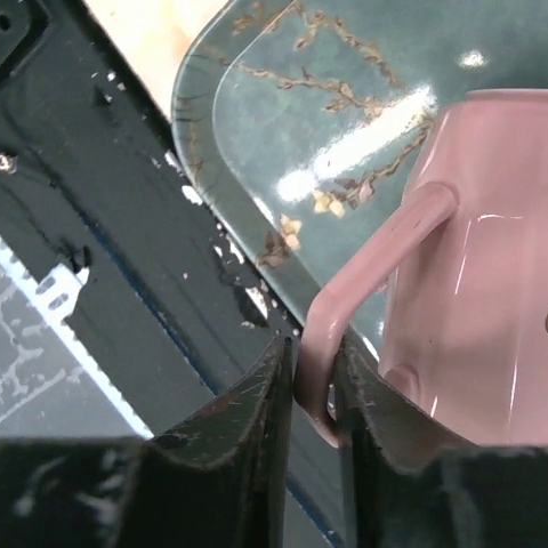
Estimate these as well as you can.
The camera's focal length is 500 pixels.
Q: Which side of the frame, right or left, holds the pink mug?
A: right
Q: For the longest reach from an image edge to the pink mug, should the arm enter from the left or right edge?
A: left
